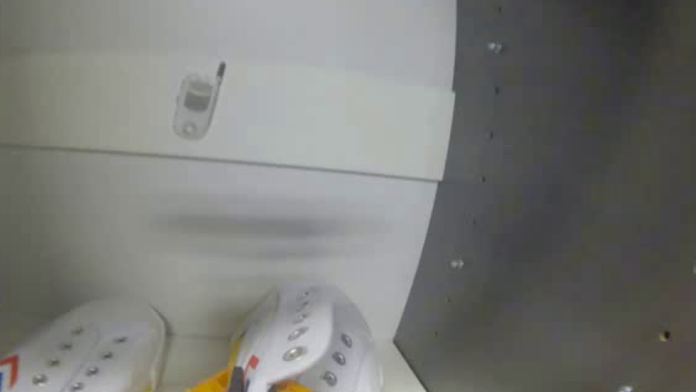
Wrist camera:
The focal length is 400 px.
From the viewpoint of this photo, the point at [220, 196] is 25.7 centimetres away.
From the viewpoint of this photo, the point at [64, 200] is 22.4 centimetres away.
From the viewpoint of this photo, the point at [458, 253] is 26.7 centimetres away.
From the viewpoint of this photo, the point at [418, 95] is 28.2 centimetres away.
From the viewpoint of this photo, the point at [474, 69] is 26.4 centimetres away.
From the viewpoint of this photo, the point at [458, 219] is 27.4 centimetres away.
